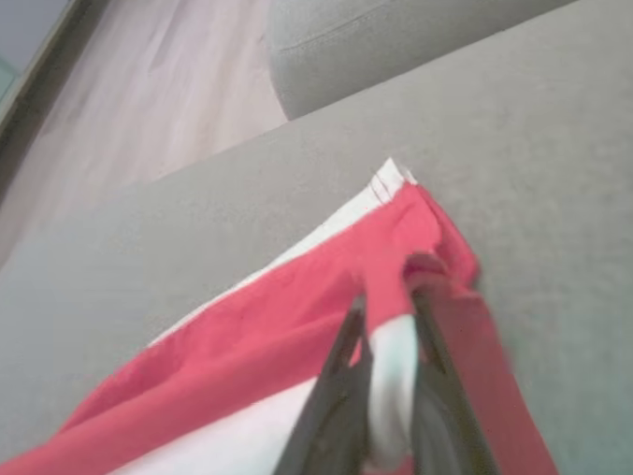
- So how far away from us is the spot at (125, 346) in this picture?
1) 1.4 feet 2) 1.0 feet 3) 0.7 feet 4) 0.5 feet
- 2
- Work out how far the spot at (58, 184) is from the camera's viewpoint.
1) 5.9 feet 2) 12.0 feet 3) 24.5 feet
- 1
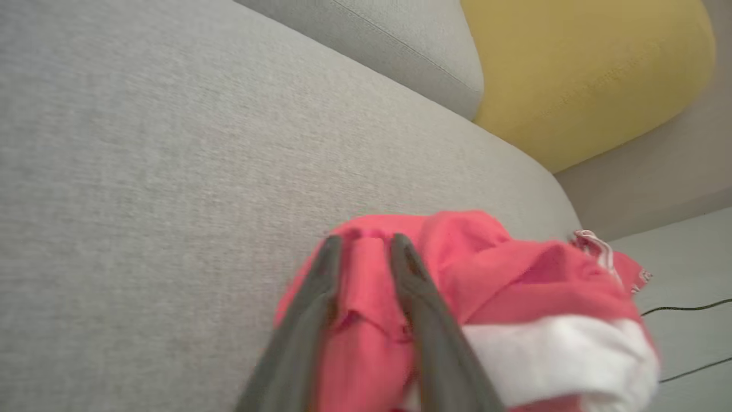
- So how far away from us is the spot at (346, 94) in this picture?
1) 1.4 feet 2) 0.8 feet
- 2
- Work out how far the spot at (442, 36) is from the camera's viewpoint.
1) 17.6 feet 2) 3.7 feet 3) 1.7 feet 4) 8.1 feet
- 3
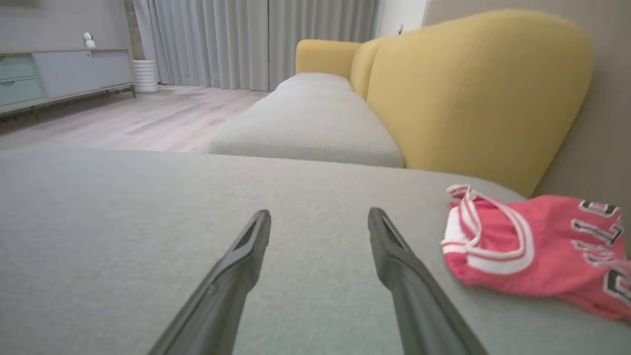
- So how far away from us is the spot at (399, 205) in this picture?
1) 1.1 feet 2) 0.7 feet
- 1
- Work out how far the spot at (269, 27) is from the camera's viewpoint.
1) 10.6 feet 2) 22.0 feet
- 1
